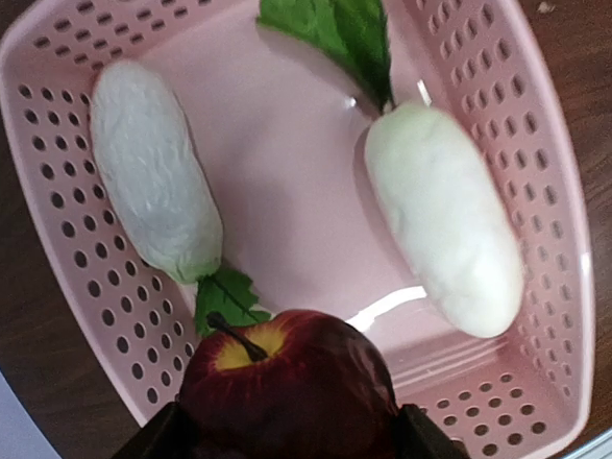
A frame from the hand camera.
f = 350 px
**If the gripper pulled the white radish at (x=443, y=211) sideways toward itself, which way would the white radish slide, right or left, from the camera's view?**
left

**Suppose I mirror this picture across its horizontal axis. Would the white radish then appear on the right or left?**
right

